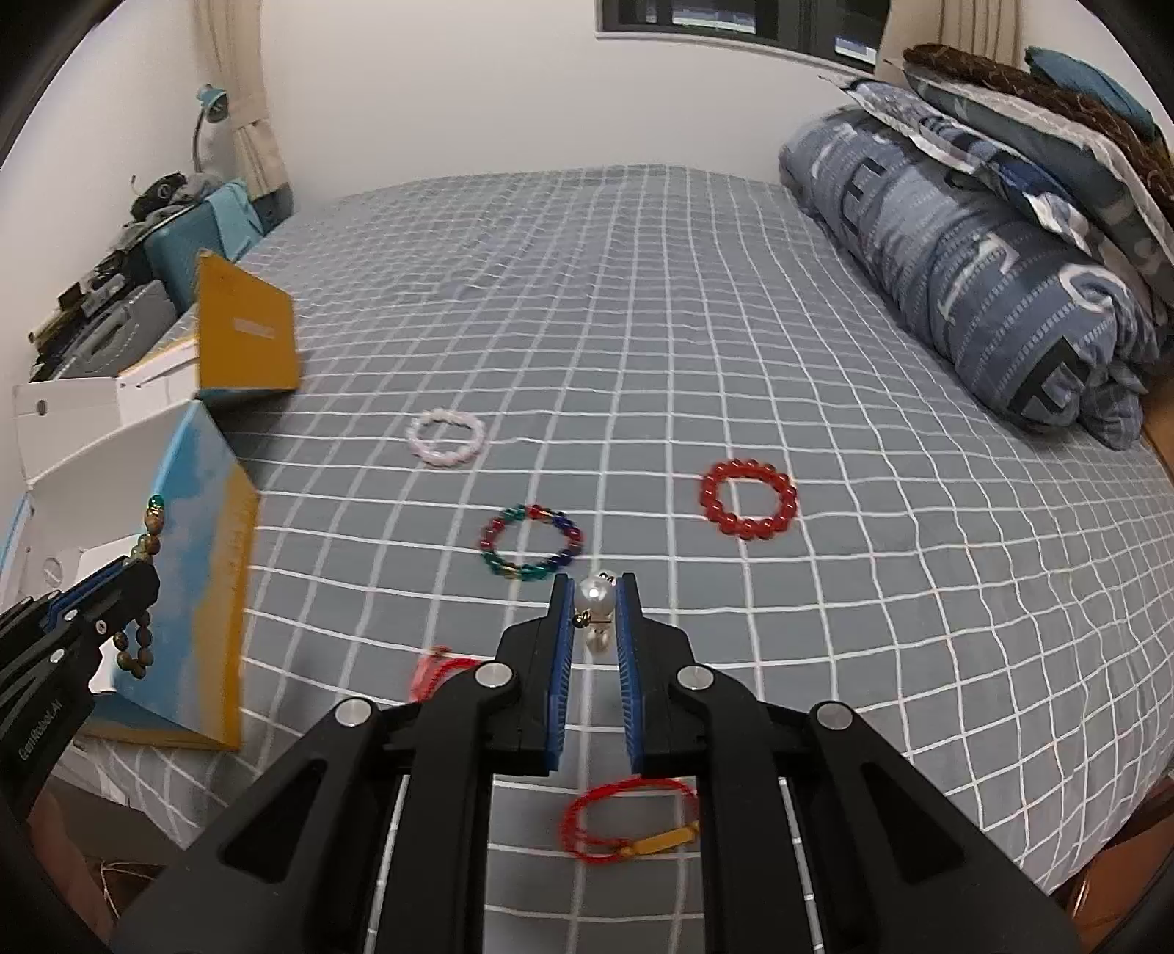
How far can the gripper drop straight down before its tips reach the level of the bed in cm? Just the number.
12.7

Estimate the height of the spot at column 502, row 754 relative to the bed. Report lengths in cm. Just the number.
17.2

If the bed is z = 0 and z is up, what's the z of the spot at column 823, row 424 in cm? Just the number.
0.0

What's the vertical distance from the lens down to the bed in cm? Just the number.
24.6

